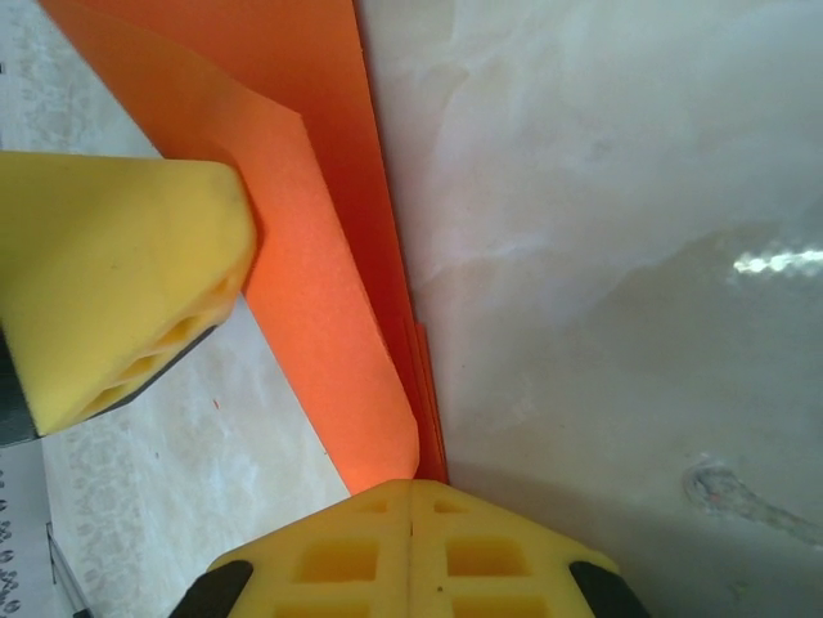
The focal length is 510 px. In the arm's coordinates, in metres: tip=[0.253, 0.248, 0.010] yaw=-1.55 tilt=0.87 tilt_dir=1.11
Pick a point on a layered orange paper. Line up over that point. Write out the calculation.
Layered orange paper: at (320, 309)
Spot straight below the gripper: (432, 498)
Gap right in the image: about -0.017 m
Gap up in the image: about 0.036 m
Image right, in the arm's axes = (cos(yaw), sin(yaw)) = (cos(-1.55), sin(-1.55)) = (0.021, -1.000)
Image up, in the arm's axes = (-sin(yaw), cos(yaw)) = (1.000, 0.021)
Move = gap right * image right + gap up * image up = -0.017 * (0.021, -1.000) + 0.036 * (1.000, 0.021) = (0.036, 0.018) m
Target = tip + move = (0.253, 0.248) + (0.036, 0.018) = (0.289, 0.266) m
Distance to move = sqrt(0.036^2 + 0.018^2) = 0.040 m
Lined up before moving (within 0.02 m)? 0.040 >= 0.02, so no
